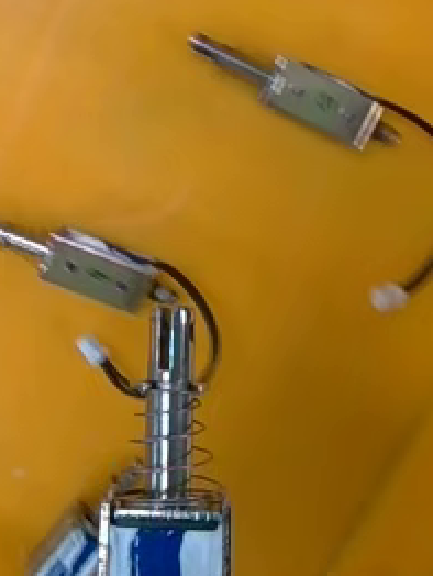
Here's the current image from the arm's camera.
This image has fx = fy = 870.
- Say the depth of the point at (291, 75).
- 0.228 metres
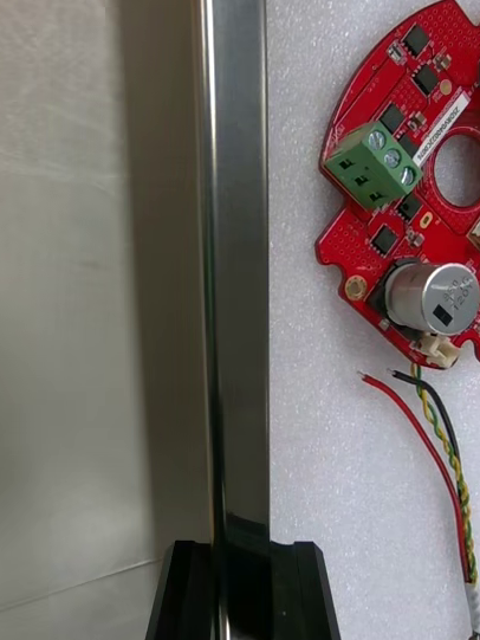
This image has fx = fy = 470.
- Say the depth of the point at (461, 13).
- 0.121 metres
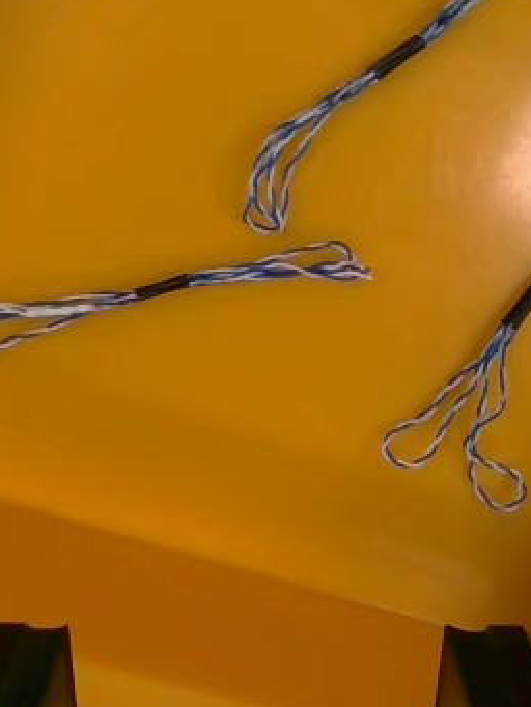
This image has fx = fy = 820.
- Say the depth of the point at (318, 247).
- 0.271 metres
